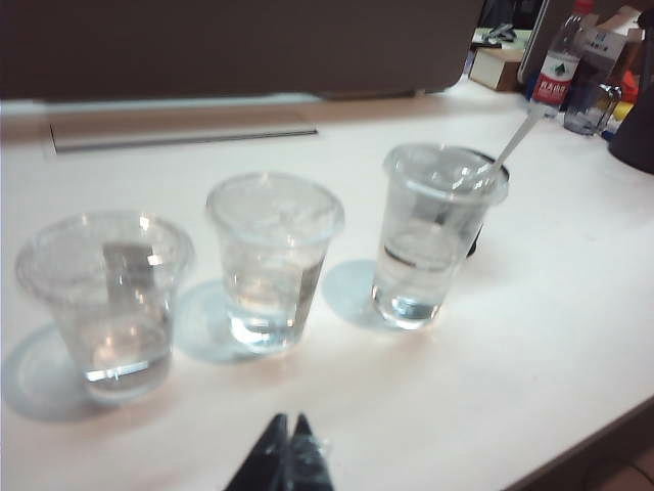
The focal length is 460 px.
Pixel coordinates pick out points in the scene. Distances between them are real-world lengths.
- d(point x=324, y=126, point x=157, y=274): 568 millimetres
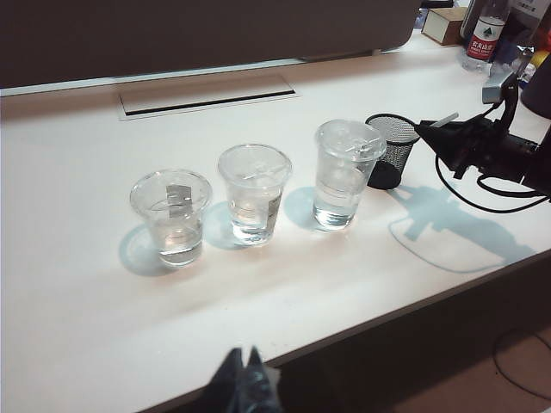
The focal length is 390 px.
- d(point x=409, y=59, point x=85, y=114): 857 millimetres
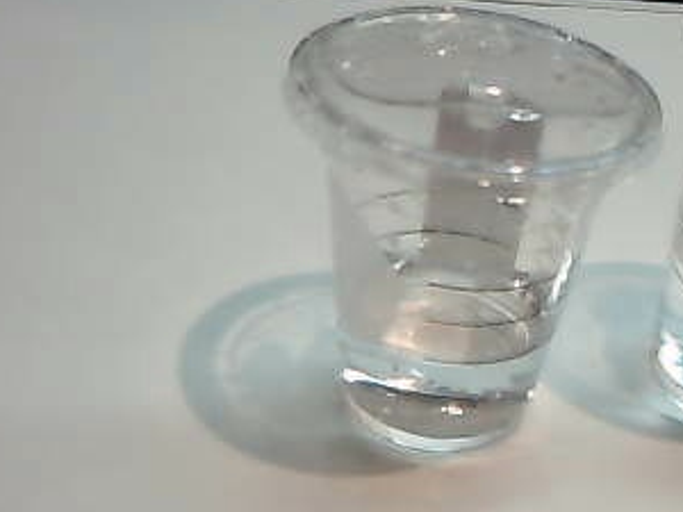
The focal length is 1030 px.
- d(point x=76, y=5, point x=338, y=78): 347 millimetres
